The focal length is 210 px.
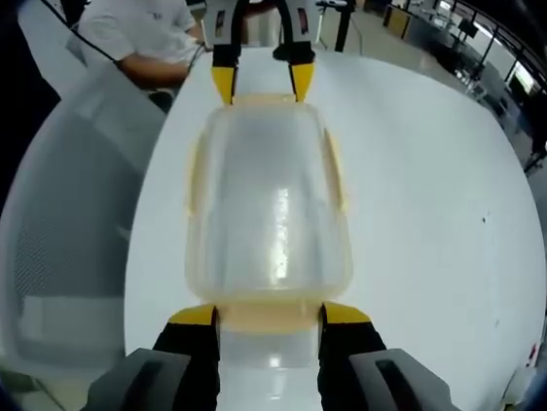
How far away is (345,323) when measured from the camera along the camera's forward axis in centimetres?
8.1

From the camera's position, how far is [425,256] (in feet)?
0.715

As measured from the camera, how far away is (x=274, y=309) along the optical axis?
4.22 inches

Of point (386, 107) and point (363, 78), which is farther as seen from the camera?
point (363, 78)

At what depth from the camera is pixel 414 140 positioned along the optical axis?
302 mm

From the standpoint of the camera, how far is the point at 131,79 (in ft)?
1.423

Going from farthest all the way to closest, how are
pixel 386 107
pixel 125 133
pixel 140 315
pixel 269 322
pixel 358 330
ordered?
pixel 386 107, pixel 125 133, pixel 140 315, pixel 269 322, pixel 358 330

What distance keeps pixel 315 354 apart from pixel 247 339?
0.076m

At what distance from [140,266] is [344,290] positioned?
0.790 feet

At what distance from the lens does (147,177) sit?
0.259 meters

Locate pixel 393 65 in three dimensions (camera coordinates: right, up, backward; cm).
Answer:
(37.2, 42.8, -44.4)

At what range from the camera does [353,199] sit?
249 mm

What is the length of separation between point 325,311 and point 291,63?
0.618ft

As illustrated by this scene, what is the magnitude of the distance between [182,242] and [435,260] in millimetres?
336

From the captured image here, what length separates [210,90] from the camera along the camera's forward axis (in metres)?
0.340

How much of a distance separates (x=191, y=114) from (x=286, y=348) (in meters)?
0.369

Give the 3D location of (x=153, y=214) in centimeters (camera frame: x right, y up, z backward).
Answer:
(-15.7, -1.2, -23.7)

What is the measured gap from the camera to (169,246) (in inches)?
8.75

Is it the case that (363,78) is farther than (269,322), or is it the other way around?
(363,78)

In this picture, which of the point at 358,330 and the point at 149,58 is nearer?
the point at 358,330

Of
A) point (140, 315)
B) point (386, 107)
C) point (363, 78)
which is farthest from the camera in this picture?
point (363, 78)

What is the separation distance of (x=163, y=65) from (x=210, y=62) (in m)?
0.198

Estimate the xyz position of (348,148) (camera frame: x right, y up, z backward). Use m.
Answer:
(0.112, 0.084, -0.283)
